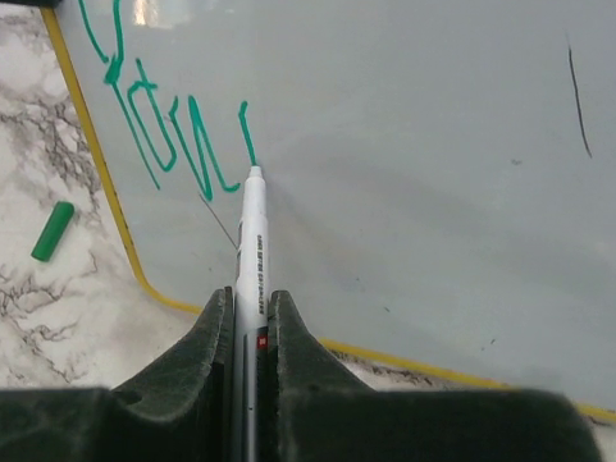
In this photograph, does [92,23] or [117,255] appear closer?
[92,23]

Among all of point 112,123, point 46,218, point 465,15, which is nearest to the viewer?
point 465,15

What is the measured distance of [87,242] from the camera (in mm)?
320

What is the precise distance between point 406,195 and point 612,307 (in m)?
0.08

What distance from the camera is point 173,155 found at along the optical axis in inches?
7.82

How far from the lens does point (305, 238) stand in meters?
0.20

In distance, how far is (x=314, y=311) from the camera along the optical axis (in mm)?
233

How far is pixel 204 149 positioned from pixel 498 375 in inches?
6.21

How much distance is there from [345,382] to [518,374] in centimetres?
16.1

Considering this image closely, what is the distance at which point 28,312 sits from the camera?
0.992 ft

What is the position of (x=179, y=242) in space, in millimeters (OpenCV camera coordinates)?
(-60, 5, 233)

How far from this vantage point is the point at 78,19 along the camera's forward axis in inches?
6.75

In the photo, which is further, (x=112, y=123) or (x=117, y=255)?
(x=117, y=255)

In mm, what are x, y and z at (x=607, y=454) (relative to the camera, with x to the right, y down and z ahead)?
(134, 100, 229)

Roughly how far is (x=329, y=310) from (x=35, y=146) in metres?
0.28

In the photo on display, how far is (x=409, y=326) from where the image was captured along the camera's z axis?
0.717 feet

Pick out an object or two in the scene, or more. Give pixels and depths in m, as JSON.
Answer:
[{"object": "white marker", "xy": [251, 241], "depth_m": 0.157}]

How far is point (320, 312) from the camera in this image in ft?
0.76
